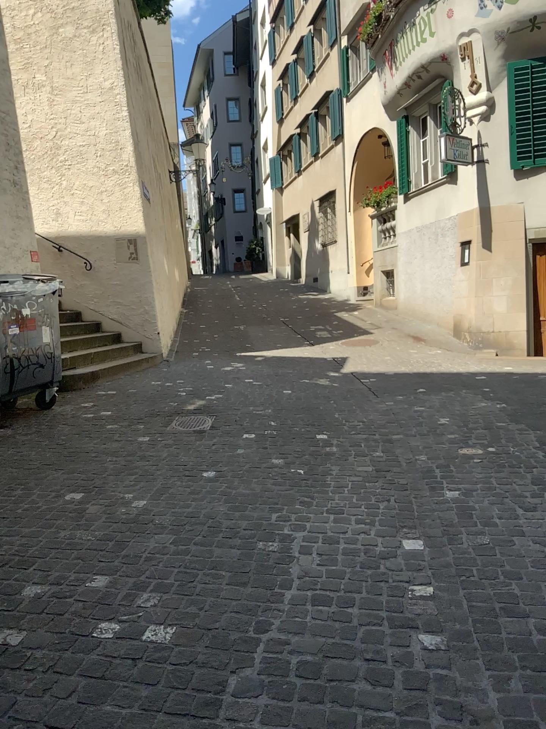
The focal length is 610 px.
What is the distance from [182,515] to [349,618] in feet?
4.17

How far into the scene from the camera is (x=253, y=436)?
16.2 ft

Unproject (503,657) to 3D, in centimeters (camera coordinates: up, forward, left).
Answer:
(-98, 203, -76)

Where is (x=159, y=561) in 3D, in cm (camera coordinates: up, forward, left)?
(-90, 276, 52)

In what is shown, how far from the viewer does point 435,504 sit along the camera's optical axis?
3.35 metres

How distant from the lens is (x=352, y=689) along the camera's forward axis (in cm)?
191

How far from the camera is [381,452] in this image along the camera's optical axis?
4383 mm

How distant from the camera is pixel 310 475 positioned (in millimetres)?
3922

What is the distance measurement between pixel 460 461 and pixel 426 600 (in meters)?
1.82

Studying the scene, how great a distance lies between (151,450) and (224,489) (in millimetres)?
1063

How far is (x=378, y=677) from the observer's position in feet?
6.42

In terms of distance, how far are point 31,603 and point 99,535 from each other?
2.03ft

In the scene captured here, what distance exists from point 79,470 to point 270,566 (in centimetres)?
192

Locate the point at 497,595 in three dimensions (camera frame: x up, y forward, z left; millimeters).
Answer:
(-917, 2396, -882)

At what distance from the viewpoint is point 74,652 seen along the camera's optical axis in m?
2.13

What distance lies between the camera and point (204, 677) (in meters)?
1.98

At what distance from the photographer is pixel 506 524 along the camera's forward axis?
3.01m
